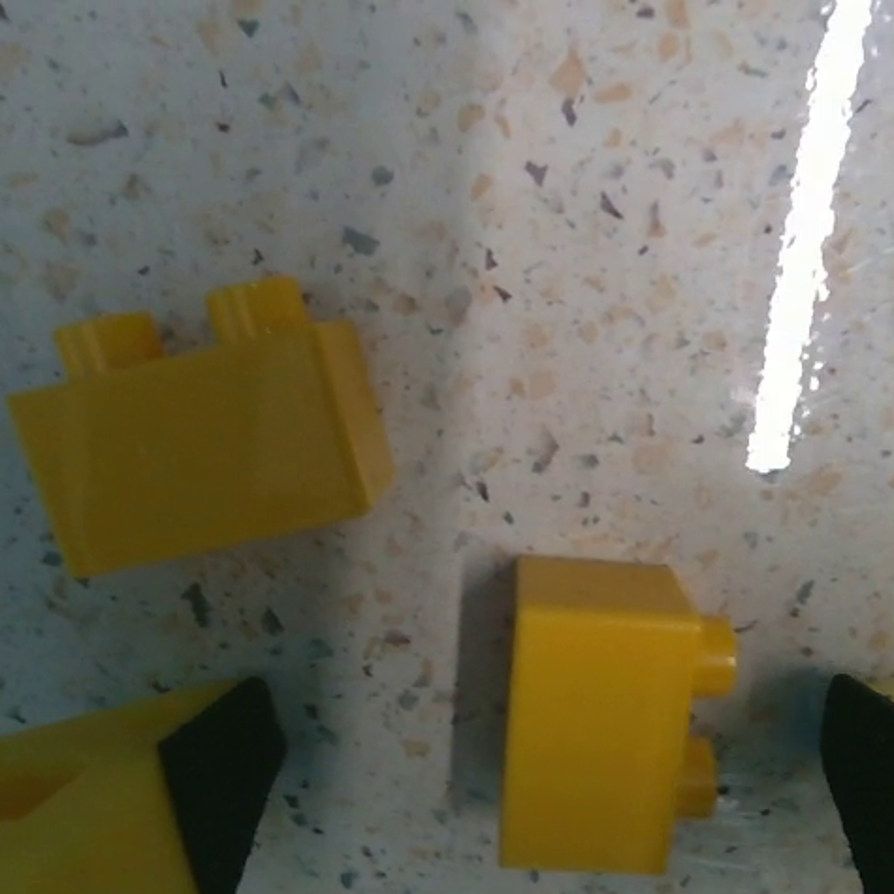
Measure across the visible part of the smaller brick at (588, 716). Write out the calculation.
Real span: about 1.9 cm
Edges: (509, 711), (689, 723)
Apparent span = sqrt((689 - 509)^2 + (723 - 711)^2) = 180 px
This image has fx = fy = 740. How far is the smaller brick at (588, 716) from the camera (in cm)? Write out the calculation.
Distance from the camera = focal length * real span / apparent span = 740 * 1.9 / 180 = 7.8 cm
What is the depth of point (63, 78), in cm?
7.7
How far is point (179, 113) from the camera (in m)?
0.08
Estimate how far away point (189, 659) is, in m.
0.09
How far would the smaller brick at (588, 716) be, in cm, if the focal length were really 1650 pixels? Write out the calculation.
Distance from the camera = focal length * real span / apparent span = 1650 * 1.9 / 180 = 17.4 cm
